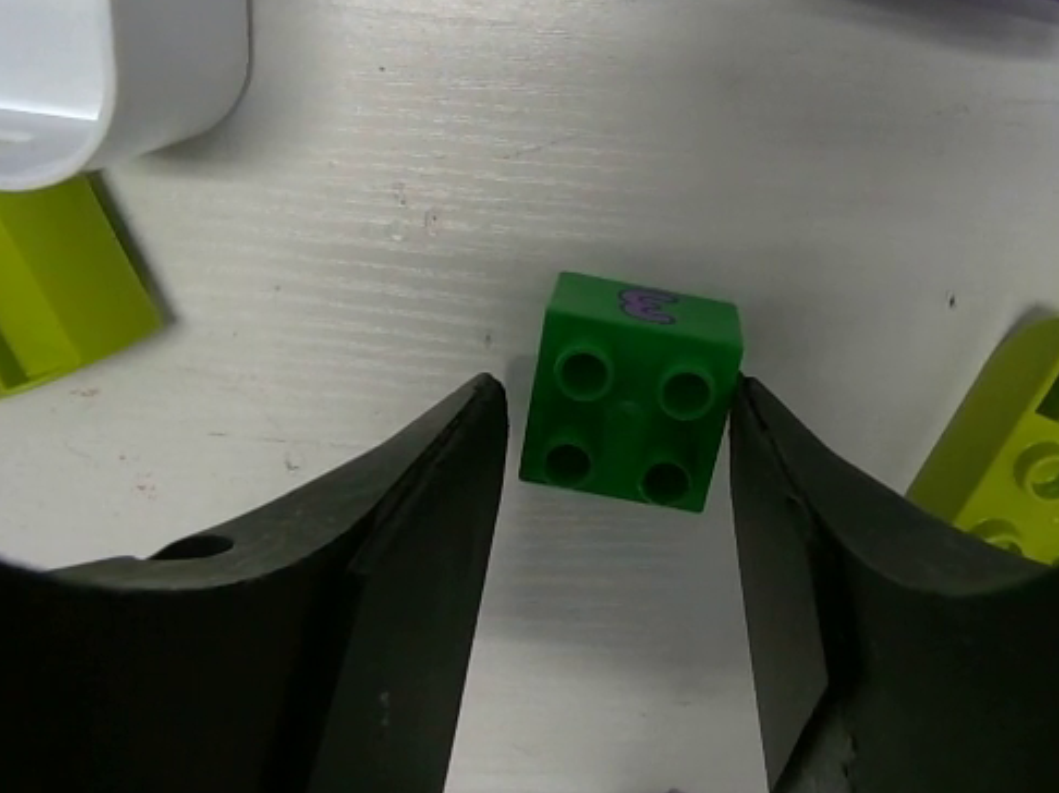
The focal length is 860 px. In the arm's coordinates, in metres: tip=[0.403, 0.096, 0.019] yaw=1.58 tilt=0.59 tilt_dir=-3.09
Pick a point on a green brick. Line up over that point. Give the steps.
Green brick: pixel (639, 364)
Where the gripper would land: (616, 397)
Offset right in the picture ~ 0.005 m
Offset up in the picture ~ 0.012 m
Picture right, in the arm's axes = (cos(yaw), sin(yaw)) = (cos(1.58), sin(1.58)) = (-0.009, 1.000)
Picture up, in the arm's axes = (-sin(yaw), cos(yaw)) = (-1.000, -0.009)
Move = offset right * picture right + offset up * picture up = 0.005 * (-0.009, 1.000) + 0.012 * (-1.000, -0.009) = (-0.012, 0.005) m
Goal = tip + move = (0.403, 0.096) + (-0.012, 0.005) = (0.391, 0.101) m
Length of the move = sqrt((-0.012)**2 + 0.005**2) = 0.013 m
Lined up already (within 0.02 m)? 0.013 < 0.02, so yes
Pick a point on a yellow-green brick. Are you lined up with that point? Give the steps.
Yellow-green brick: pixel (53, 295)
Where the gripper would land: (616, 397)
Offset right in the picture ~ -0.088 m
Offset up in the picture ~ 0.022 m
Picture right, in the arm's axes = (cos(yaw), sin(yaw)) = (cos(1.58), sin(1.58)) = (-0.009, 1.000)
Picture up, in the arm's axes = (-sin(yaw), cos(yaw)) = (-1.000, -0.009)
Move = offset right * picture right + offset up * picture up = -0.088 * (-0.009, 1.000) + 0.022 * (-1.000, -0.009) = (-0.021, -0.088) m
Goal = tip + move = (0.403, 0.096) + (-0.021, -0.088) = (0.382, 0.008) m
Length of the move = sqrt((-0.021)**2 + (-0.088)**2) = 0.090 m
Lined up (within 0.02 m)? 0.090 >= 0.02, so no
